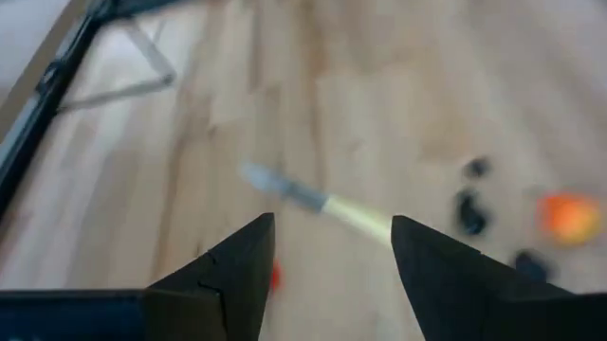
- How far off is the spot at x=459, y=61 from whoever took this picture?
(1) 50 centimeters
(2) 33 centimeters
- (2)
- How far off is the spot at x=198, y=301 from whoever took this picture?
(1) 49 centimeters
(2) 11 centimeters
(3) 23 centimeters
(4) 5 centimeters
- (4)
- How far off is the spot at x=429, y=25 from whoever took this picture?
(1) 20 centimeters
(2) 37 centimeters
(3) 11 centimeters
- (2)
